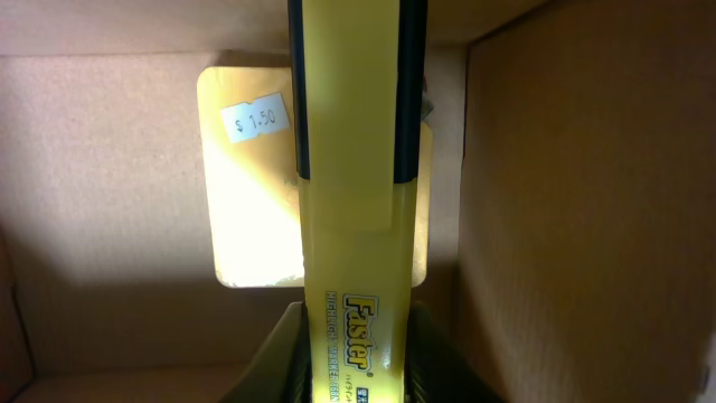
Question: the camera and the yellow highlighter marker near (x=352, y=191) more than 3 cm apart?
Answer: Yes.

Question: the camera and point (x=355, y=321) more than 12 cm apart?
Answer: No.

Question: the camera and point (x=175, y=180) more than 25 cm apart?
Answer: No.

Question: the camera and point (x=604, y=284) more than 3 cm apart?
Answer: Yes.

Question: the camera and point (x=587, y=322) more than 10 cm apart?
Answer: No.

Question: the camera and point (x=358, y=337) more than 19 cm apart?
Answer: No.

